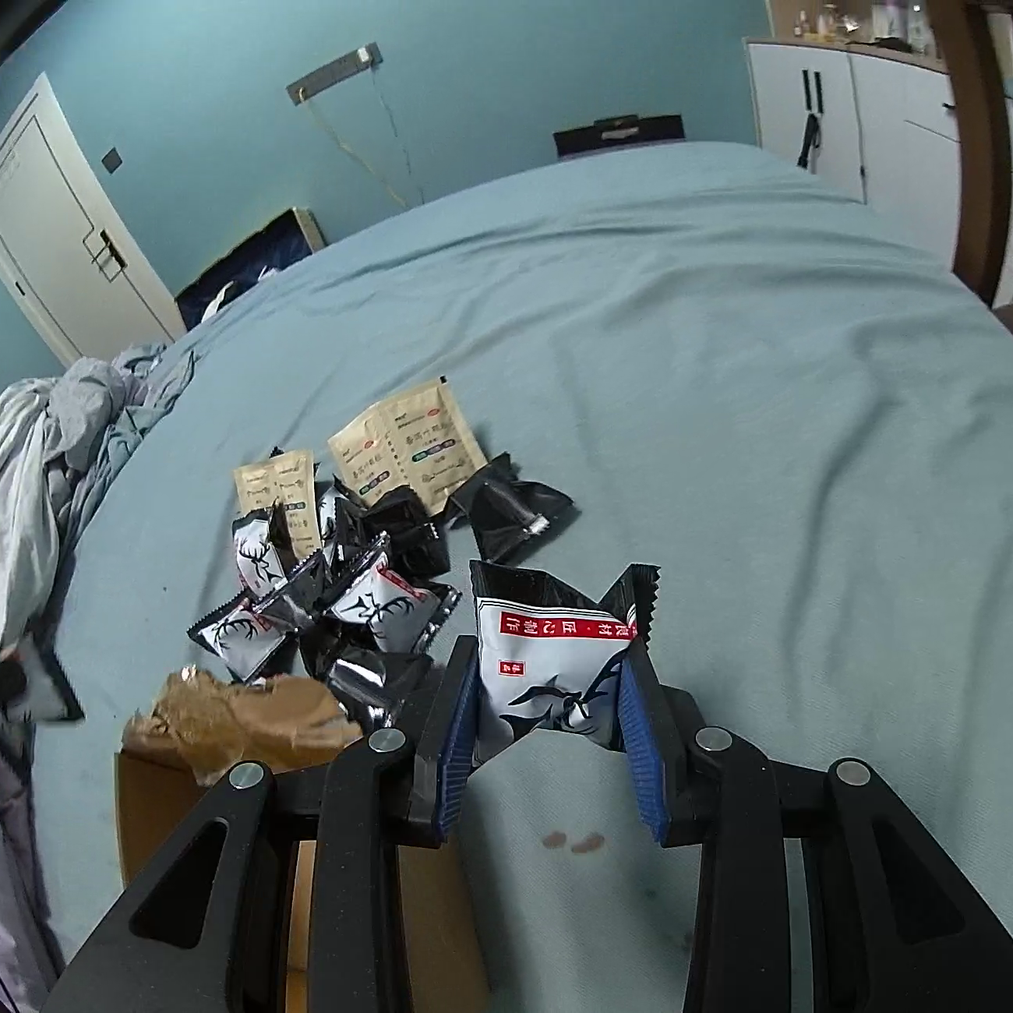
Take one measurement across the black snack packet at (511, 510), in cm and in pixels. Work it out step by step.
True size ≈ 4.8 cm
Endpoints: (479, 470), (533, 537)
Apparent size = sqrt((533 - 479)^2 + (537 - 470)^2) = 86 px
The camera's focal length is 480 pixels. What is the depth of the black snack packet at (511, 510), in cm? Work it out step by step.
Distance from the camera = focal length * true size / apparent size = 480 * 4.8 / 86 = 26.8 cm
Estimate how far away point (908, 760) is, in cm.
14.6
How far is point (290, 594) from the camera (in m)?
0.25
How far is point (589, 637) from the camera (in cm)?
10.2
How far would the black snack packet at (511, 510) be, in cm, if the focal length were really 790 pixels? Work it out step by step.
Distance from the camera = focal length * true size / apparent size = 790 * 4.8 / 86 = 44.1 cm
